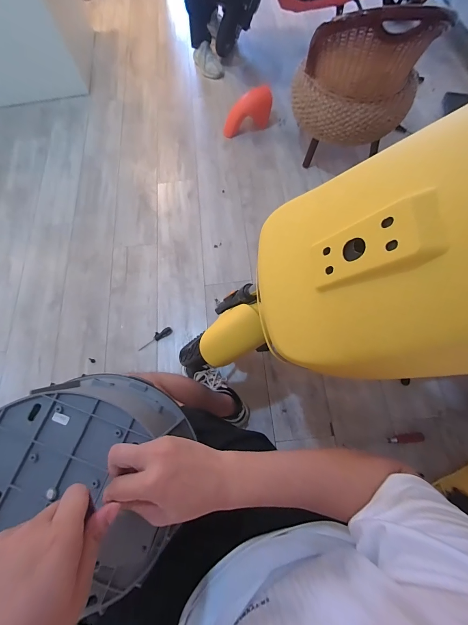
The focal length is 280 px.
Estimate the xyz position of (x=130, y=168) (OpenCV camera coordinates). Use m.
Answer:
(-0.514, -0.717, 1.382)

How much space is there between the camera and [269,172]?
1.331 meters

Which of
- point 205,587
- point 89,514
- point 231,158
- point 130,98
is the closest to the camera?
point 89,514

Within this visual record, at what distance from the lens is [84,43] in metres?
1.728

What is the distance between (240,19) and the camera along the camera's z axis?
1510mm

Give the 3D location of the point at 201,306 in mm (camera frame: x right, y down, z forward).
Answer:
(-128, -24, 1115)

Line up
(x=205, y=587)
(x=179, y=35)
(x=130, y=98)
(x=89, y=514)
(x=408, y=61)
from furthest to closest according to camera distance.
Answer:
(x=179, y=35) → (x=130, y=98) → (x=408, y=61) → (x=205, y=587) → (x=89, y=514)

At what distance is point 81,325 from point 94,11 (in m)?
2.301

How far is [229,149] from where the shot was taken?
1410 millimetres

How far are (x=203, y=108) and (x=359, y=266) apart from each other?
5.369 feet

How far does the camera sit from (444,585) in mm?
178

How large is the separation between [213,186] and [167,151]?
336mm

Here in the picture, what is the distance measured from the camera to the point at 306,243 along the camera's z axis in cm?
36.9

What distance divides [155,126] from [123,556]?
174.3cm

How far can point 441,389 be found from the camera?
0.986 meters

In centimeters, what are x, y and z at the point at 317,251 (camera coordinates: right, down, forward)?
(10.7, -7.8, 35.5)

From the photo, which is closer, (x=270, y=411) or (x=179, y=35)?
(x=270, y=411)

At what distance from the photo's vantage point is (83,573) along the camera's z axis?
21.0cm

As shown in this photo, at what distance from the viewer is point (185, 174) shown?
1.374 meters

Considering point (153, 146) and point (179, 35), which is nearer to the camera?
point (153, 146)

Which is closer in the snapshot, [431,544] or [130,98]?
[431,544]

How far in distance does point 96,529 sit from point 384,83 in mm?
1392

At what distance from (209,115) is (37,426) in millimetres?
1667
